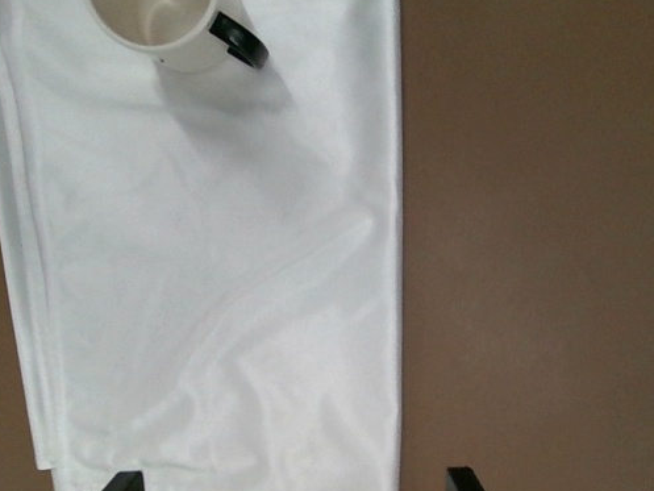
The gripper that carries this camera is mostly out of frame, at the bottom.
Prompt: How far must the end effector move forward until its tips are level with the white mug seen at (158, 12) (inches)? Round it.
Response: 11 inches.

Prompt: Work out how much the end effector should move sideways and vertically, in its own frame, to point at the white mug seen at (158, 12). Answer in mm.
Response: Left: 129 millimeters; up: 258 millimeters.

